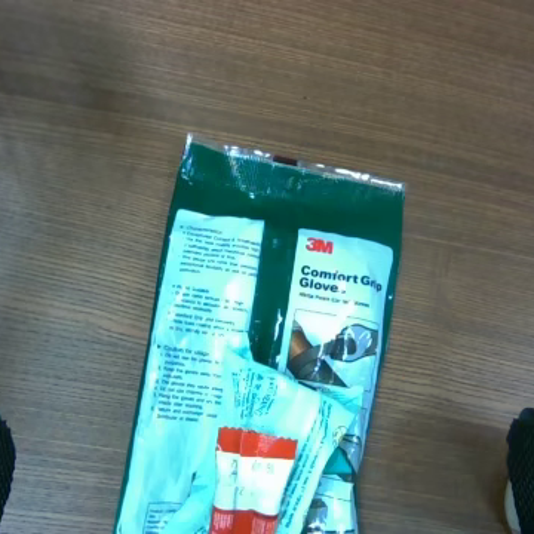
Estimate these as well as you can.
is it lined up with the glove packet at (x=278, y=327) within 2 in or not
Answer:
Nope
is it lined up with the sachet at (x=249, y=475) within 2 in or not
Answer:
Nope
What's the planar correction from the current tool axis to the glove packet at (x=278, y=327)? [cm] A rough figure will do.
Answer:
Right by 1 cm / down by 7 cm
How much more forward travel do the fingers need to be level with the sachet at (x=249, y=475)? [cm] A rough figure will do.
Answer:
7 cm
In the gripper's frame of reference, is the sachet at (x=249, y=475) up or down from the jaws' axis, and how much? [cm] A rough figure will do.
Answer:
Down by 9 cm
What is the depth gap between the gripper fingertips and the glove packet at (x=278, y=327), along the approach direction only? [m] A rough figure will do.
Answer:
0.15 m
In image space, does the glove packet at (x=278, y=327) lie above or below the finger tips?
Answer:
Above
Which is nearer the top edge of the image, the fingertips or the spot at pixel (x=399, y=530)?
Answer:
The fingertips
